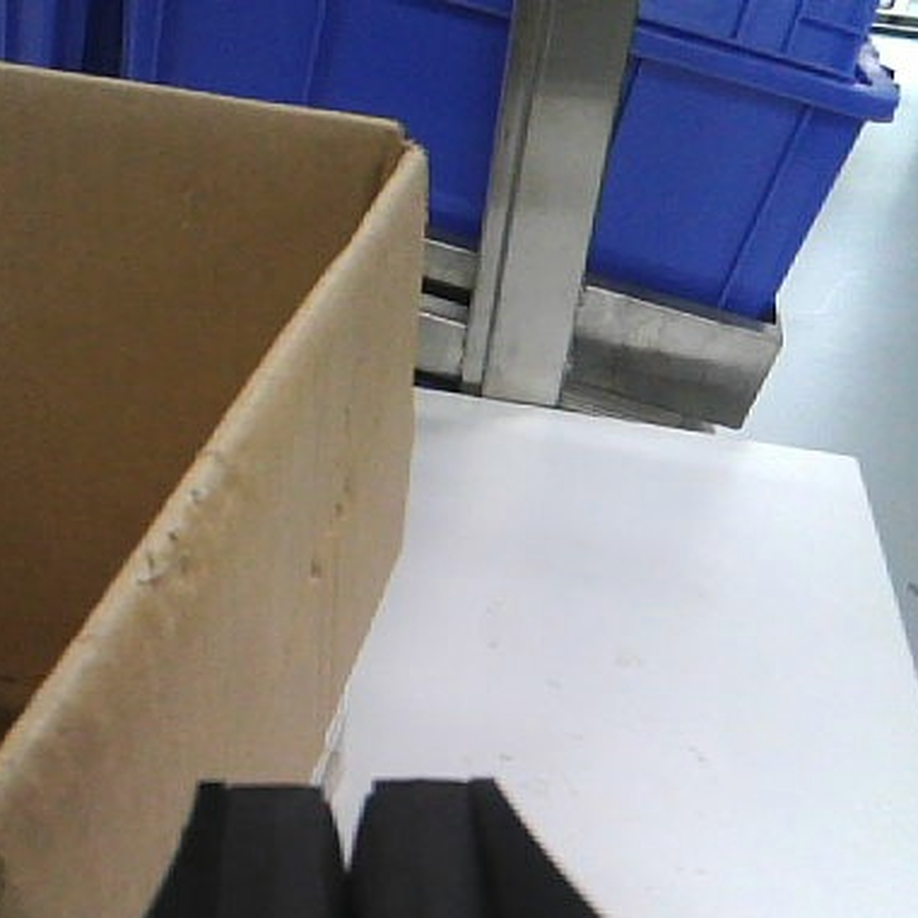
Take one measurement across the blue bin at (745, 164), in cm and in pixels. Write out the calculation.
Real size ≈ 15.9 cm
Endpoints: (714, 305), (768, 60)
Size in pixels = √((768 - 714)² + (305 - 60)²) = 251 px
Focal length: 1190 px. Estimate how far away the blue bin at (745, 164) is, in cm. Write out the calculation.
Distance = focal length · real size / size in pixels = 1190 · 15.9 / 251 = 75.4 cm
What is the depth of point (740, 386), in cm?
81.1
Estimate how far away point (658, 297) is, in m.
0.800
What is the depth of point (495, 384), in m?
0.782
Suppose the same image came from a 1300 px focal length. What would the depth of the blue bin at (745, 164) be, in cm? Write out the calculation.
Distance = focal length · real size / size in pixels = 1300 · 15.9 / 251 = 82.4 cm
